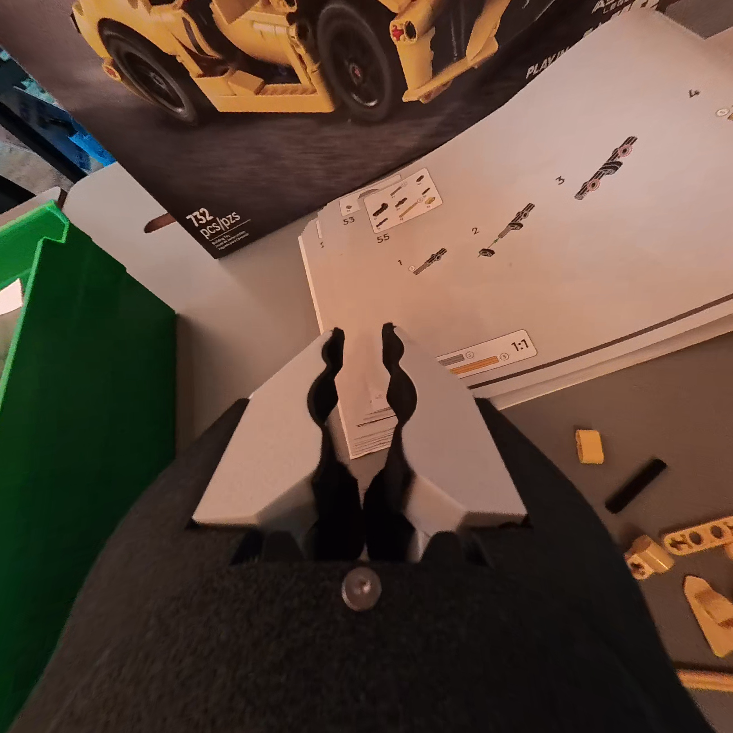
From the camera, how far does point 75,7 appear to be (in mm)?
152

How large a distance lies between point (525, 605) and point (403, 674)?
0.82 inches

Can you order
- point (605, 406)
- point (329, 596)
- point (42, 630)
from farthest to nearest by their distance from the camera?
point (605, 406)
point (42, 630)
point (329, 596)

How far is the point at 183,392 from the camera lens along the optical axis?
0.784ft

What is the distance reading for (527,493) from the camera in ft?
0.22

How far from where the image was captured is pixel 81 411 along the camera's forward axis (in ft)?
0.52

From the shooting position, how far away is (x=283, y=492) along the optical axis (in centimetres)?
6.8

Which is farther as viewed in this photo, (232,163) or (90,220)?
(90,220)

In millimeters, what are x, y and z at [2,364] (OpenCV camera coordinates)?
(-179, 0, 155)

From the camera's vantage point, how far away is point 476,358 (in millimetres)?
182

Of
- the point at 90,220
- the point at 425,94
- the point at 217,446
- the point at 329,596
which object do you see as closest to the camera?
the point at 329,596

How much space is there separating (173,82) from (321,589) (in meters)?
0.26

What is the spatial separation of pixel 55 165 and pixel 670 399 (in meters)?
2.49

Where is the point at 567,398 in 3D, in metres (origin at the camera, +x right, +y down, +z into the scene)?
(0.103, 0.017, 0.161)

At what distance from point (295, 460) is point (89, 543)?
0.463 ft

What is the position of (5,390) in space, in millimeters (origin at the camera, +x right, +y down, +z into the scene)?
(-148, 10, 130)

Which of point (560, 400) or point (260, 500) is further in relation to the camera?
point (560, 400)

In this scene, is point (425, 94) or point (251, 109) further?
point (425, 94)

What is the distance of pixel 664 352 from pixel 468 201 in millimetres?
148

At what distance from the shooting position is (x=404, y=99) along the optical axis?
0.728ft

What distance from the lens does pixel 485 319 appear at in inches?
7.44

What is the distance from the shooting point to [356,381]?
0.20 m

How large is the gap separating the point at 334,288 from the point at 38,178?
330.8 cm
